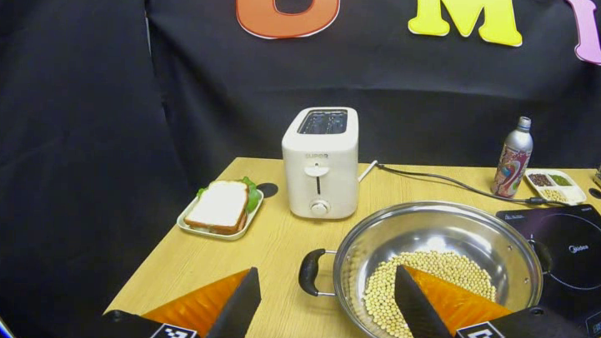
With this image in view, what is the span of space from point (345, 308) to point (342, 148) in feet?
0.806

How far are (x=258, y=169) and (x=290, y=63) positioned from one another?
0.307m

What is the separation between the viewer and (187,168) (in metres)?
0.771

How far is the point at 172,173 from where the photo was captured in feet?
2.375

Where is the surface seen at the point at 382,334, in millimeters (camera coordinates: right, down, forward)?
(84, 213, 235)

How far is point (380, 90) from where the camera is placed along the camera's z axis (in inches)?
24.74

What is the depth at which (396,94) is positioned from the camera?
62.6 cm

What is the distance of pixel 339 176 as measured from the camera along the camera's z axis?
1.313 ft

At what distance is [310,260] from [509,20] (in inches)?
32.71

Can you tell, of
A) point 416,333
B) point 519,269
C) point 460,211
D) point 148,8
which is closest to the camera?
point 416,333

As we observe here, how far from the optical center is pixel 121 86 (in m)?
0.539

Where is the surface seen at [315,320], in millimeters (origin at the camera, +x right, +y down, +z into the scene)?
(12, 212, 279)

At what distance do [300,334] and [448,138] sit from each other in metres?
0.651

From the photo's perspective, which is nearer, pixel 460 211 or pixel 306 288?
pixel 306 288

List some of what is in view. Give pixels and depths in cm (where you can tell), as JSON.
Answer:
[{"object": "black induction cooktop", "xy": [576, 256]}, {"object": "steel pot", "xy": [434, 235], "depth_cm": 34.3}, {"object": "white toaster", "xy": [319, 161], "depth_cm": 38.9}, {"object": "plate", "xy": [221, 236], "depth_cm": 41.0}, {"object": "bottle", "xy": [513, 148], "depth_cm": 37.9}, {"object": "divided snack tray", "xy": [554, 186], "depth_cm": 39.3}]

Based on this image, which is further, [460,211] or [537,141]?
[537,141]

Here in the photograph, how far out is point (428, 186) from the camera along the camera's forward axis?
0.503 m

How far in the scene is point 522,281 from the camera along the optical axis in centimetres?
21.7
